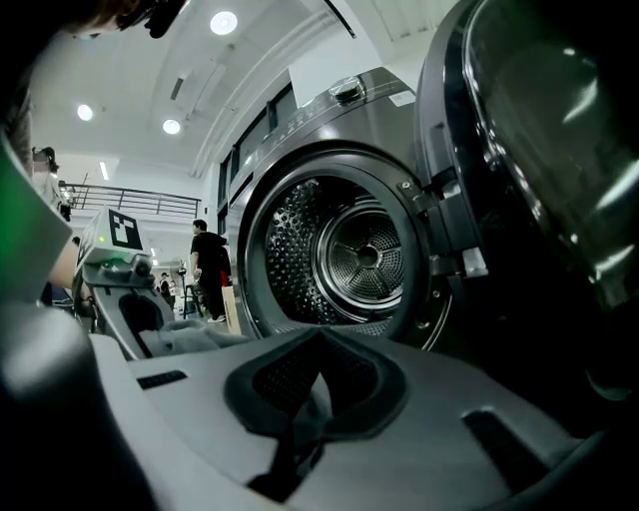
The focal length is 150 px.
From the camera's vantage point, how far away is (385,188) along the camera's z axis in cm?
19.0

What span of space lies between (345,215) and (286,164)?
0.464m

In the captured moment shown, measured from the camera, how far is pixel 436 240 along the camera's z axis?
5.02 inches

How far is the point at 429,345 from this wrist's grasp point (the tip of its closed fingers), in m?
0.165

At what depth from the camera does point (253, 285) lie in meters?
0.400

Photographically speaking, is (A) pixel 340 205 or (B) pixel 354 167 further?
(A) pixel 340 205

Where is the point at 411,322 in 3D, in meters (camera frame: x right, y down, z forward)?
(0.122, 0.093, 0.172)

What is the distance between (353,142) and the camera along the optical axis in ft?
0.661

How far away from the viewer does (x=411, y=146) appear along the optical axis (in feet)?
0.517

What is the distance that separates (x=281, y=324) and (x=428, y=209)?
15.17 inches

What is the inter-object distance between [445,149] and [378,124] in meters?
0.140

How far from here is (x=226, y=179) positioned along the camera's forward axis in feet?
12.030

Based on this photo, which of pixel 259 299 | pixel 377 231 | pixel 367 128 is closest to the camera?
pixel 367 128

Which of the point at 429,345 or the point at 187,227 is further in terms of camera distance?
the point at 187,227

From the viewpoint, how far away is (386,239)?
622 mm

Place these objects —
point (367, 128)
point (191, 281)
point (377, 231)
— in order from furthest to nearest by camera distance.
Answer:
1. point (191, 281)
2. point (377, 231)
3. point (367, 128)

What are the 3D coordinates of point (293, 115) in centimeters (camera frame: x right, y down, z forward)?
(-6.3, -32.6, 28.0)

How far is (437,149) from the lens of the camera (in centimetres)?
9.7

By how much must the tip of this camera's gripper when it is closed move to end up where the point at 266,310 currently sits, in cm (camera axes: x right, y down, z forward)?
(-14.0, 10.6, 27.7)

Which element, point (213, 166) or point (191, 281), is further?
point (213, 166)

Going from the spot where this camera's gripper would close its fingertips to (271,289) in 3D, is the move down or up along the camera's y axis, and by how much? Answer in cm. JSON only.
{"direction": "down", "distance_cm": 6.0}

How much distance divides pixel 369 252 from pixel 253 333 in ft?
1.825

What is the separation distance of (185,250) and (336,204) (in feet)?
16.484

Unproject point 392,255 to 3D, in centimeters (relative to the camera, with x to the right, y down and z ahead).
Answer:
(31.2, 0.9, 60.7)

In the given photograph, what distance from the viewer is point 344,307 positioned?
2.303ft

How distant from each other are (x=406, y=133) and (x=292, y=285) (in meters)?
0.633

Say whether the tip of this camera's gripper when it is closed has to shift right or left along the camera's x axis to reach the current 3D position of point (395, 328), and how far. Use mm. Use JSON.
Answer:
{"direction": "right", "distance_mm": 112}
